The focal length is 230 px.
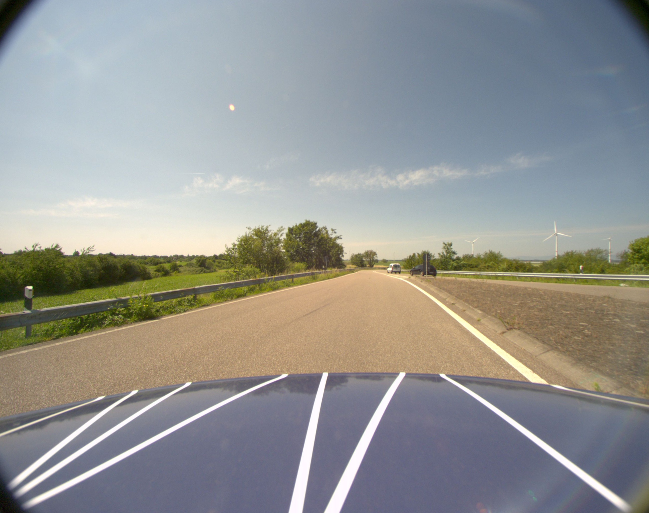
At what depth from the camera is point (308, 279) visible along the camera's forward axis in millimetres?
19846

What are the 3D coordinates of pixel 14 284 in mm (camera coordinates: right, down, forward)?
(-50030, 4089, 36617)

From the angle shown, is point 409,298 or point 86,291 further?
point 86,291

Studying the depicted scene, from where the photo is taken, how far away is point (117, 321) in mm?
6044

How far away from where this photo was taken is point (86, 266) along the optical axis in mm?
47438

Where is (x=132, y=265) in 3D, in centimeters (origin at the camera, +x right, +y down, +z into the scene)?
(-5183, 165, 6115)

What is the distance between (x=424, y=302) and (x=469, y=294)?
7.39 feet

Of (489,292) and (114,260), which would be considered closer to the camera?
(489,292)

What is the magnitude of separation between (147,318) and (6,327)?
2.30 meters

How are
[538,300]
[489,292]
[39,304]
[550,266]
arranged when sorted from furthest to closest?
[550,266] → [39,304] → [489,292] → [538,300]

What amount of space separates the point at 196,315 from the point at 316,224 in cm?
2872

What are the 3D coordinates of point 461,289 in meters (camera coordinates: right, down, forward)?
(6.26, 1.41, 10.51)

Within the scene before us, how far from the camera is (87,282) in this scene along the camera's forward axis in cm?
4740

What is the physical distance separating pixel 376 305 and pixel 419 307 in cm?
137

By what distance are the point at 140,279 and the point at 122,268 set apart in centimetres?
656

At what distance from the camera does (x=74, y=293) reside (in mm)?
40072

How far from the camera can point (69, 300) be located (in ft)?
110

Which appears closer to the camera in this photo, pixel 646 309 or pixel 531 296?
pixel 646 309

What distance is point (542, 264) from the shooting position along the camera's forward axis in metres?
41.2

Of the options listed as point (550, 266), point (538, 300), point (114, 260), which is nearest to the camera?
point (538, 300)

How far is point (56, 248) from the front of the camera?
40443 mm

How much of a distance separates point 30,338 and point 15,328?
460mm

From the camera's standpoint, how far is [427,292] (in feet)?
35.6
